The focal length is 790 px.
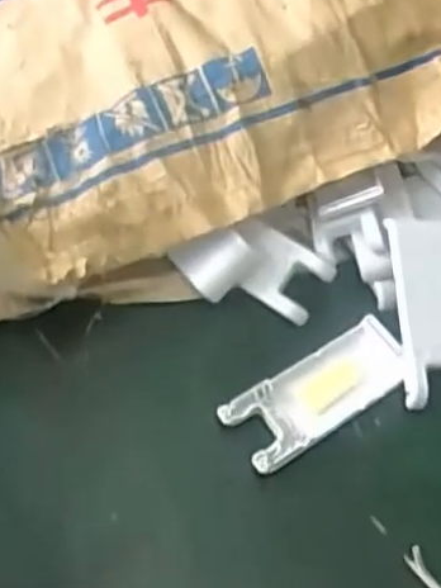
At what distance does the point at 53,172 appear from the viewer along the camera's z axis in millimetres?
440

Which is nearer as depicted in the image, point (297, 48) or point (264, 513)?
point (264, 513)

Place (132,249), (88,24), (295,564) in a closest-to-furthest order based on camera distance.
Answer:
1. (295,564)
2. (132,249)
3. (88,24)

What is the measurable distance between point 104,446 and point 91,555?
5.0 cm

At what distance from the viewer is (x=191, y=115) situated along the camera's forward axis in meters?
0.443

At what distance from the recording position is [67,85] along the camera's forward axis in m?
0.467

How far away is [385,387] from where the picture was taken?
428 mm

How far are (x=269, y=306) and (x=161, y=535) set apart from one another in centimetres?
13.6

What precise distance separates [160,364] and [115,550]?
0.312 feet

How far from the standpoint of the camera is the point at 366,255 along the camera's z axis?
45.6 cm

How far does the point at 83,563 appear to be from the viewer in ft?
1.232

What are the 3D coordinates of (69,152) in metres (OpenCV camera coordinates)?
(-0.087, -0.081, 0.444)

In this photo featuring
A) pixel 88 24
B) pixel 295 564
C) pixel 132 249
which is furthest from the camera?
pixel 88 24

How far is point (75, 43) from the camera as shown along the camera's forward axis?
0.479 meters

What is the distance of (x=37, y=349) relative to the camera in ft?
1.388

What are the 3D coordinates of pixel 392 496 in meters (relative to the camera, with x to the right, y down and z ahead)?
(0.083, 0.097, 0.398)

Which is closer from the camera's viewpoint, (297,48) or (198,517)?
(198,517)

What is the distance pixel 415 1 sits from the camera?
1.483ft

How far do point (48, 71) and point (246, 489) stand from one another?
0.895 ft

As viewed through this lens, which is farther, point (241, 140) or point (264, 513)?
point (241, 140)

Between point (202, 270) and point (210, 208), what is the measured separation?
1.38 inches

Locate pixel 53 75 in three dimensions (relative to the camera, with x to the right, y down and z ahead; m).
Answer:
(-0.103, -0.135, 0.473)

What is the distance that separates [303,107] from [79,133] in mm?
131
